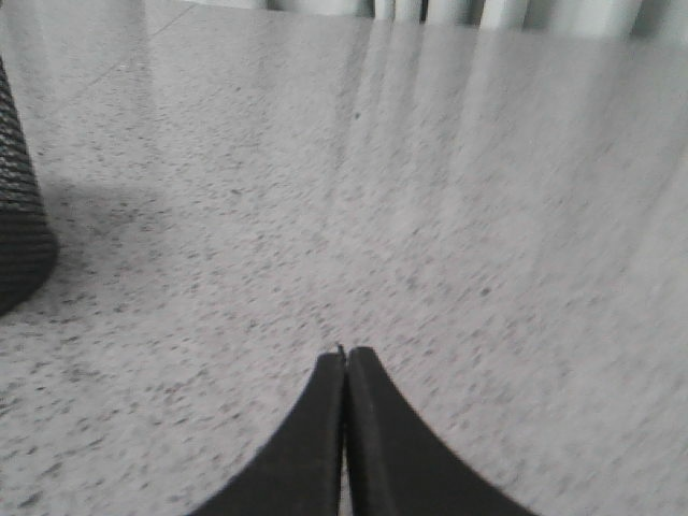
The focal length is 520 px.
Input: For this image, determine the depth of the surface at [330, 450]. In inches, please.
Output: ~3.0 inches
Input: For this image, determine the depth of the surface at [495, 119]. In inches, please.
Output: ~14.4 inches
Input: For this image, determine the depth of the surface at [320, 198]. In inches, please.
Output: ~10.4 inches
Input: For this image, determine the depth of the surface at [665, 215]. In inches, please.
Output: ~10.9 inches
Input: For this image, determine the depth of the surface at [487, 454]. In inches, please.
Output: ~6.1 inches
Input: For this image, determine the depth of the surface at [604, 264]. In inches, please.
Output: ~9.4 inches
